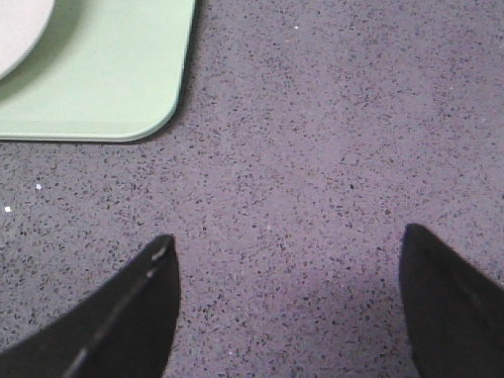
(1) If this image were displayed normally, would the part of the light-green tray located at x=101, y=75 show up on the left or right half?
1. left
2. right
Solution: 1.
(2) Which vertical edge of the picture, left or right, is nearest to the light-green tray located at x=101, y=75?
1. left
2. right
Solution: 1.
